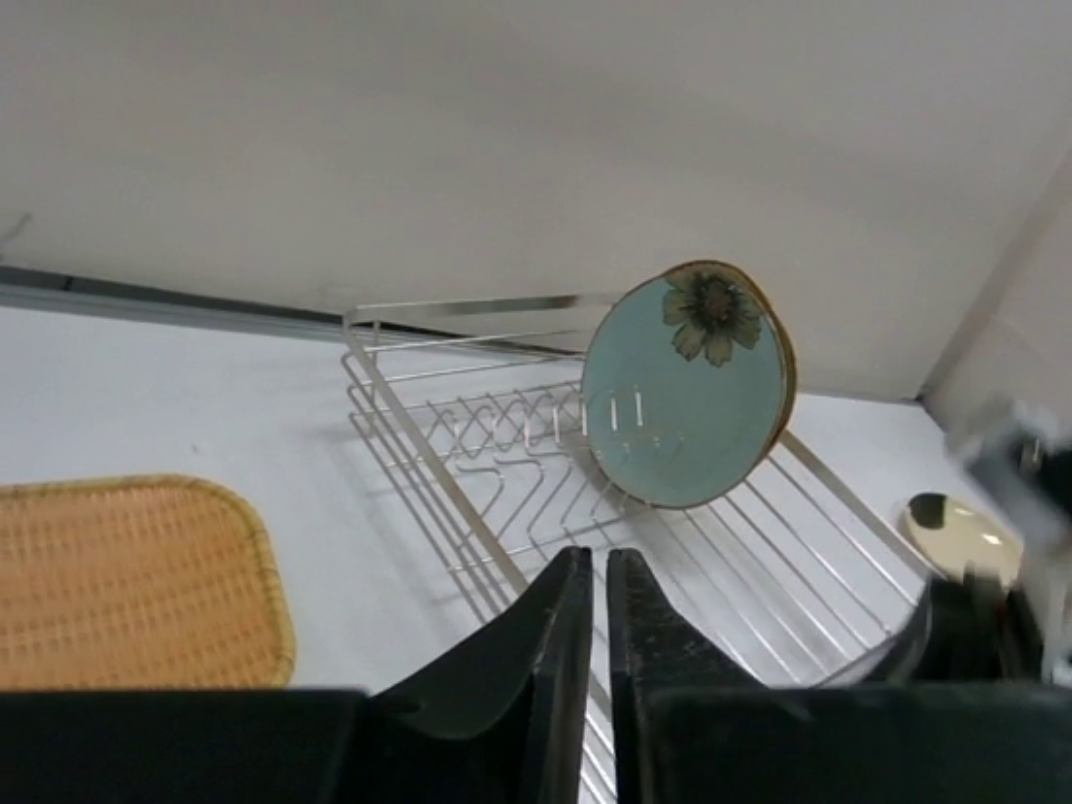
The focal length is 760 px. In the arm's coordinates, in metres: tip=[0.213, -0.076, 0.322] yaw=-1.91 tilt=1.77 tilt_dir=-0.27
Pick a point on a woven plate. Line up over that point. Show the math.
Woven plate: pixel (140, 581)
Going straight down, the gripper lands: below the image
Gap right in the image ≈ -0.184 m
Gap up in the image ≈ 0.195 m
Image right, in the arm's axes = (cos(yaw), sin(yaw)) = (cos(-1.91), sin(-1.91)) = (-0.333, -0.943)
Image up, in the arm's axes = (-sin(yaw), cos(yaw)) = (0.943, -0.333)
Move = gap right · image right + gap up · image up = -0.184 · (-0.333, -0.943) + 0.195 · (0.943, -0.333) = (0.245, 0.109) m
Target = tip + move = (0.213, -0.076) + (0.245, 0.109) = (0.458, 0.033) m
Distance to move = √(0.245² + 0.109²) = 0.268 m
Lined up before the move (within 0.02 m)? 0.268 ≥ 0.02, so no
